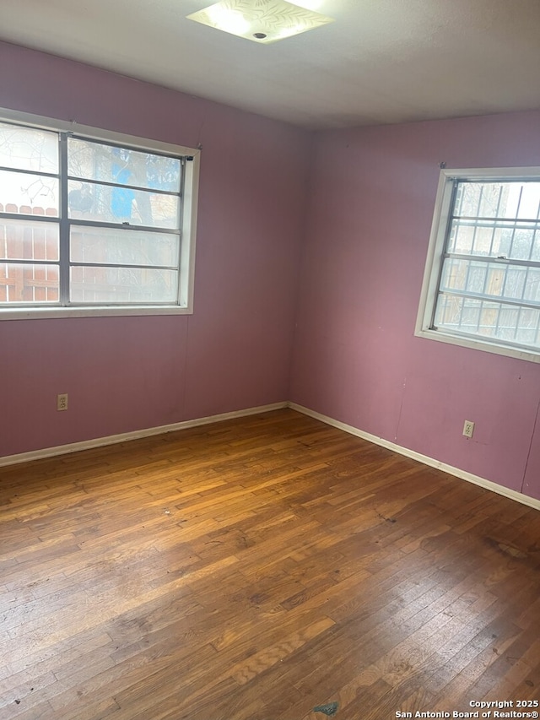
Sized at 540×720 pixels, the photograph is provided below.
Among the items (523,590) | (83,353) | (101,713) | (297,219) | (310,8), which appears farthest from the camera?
(297,219)

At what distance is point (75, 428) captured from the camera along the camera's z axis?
3520 mm

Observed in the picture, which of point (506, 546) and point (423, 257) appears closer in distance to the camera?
point (506, 546)

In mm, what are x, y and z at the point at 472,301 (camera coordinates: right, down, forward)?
(1458, -420, 3639)

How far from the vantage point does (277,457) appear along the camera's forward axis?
3.78 metres

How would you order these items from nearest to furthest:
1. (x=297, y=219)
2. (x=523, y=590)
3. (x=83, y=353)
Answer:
1. (x=523, y=590)
2. (x=83, y=353)
3. (x=297, y=219)

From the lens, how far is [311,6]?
6.64 ft

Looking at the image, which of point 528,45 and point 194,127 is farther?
point 194,127

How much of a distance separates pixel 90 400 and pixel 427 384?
248 centimetres

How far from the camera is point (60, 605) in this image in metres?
2.10

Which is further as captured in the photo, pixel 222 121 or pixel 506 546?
pixel 222 121

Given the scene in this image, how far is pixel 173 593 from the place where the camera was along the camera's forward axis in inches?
87.5

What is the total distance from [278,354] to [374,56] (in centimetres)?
271

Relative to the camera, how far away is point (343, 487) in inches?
132

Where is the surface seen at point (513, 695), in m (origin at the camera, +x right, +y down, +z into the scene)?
(0.89, 1.23, 1.85)

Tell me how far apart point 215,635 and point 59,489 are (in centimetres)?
147

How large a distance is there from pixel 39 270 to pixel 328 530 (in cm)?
239

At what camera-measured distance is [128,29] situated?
245 cm

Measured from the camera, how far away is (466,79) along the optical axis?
2691mm

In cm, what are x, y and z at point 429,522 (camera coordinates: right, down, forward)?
(95, 97, 301)

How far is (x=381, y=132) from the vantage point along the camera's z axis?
3938mm

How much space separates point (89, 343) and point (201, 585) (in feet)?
6.15

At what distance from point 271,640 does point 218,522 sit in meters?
0.89
